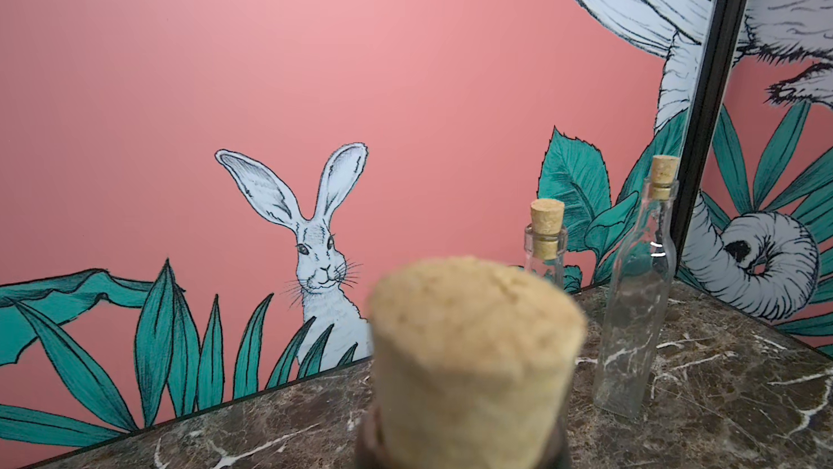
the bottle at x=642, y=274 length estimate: 10.7 inches
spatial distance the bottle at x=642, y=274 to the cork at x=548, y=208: 6.6 inches
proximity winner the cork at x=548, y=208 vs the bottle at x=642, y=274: The cork
